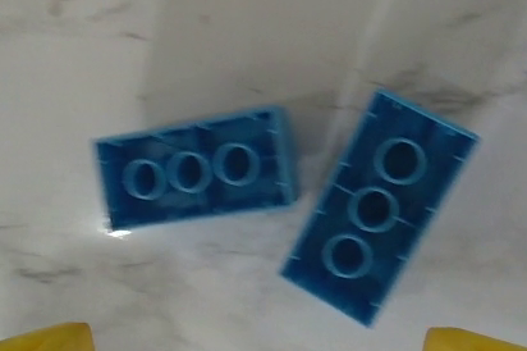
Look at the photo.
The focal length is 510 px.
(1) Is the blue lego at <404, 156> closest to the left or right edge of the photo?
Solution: right
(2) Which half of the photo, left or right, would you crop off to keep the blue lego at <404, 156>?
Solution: left
